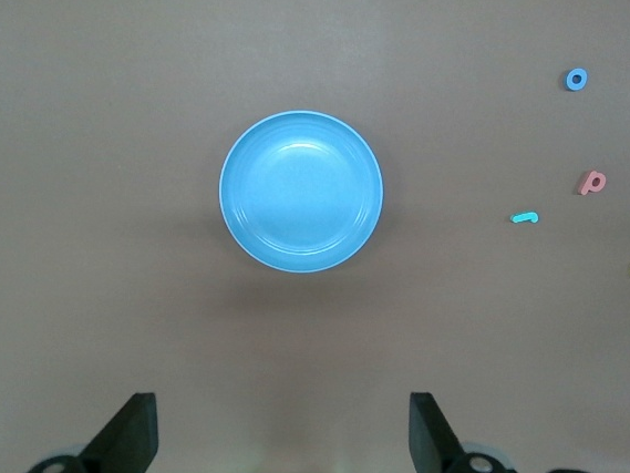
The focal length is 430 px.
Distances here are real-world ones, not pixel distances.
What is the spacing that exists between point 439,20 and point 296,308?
1.299 ft

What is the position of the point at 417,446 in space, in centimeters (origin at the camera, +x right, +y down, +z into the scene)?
(3.4, 6.9, 13.9)

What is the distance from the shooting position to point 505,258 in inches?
22.57

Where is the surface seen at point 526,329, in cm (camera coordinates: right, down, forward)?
(29.7, 13.1, 60.2)

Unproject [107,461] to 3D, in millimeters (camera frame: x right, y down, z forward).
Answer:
(-56, 61, 114)

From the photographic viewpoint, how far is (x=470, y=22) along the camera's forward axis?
498 millimetres

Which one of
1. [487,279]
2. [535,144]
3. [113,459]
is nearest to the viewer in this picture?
[113,459]

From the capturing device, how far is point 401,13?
49.3 cm

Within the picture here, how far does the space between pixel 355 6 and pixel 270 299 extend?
14.75 inches

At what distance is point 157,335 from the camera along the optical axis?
58.6 cm

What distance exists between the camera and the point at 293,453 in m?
0.642

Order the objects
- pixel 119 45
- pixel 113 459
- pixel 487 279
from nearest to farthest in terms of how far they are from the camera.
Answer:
1. pixel 113 459
2. pixel 119 45
3. pixel 487 279

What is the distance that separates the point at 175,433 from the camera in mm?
627

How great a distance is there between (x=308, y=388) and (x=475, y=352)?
0.244 meters

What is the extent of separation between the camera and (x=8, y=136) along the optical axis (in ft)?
1.683

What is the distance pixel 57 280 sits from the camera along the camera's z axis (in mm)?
561

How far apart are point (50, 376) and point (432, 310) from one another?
0.544 meters

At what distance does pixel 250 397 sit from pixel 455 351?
0.300 metres

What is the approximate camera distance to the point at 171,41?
1.615ft

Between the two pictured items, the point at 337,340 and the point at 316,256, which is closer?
the point at 316,256

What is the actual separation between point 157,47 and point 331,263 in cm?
32.8

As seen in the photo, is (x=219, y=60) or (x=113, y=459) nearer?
(x=113, y=459)
